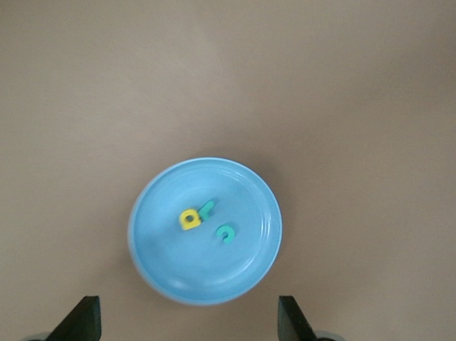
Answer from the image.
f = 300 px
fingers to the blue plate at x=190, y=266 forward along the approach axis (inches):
9.5
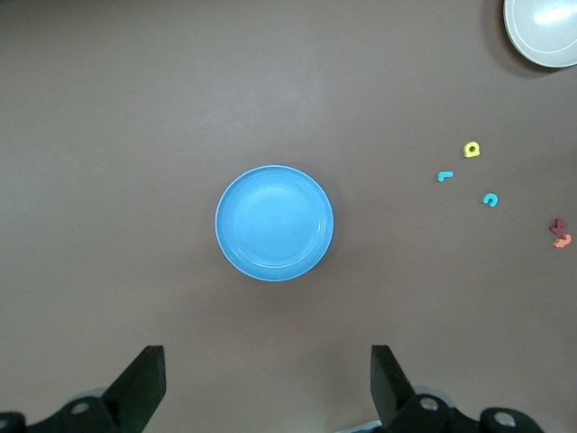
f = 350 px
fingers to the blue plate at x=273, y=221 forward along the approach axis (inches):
17.4
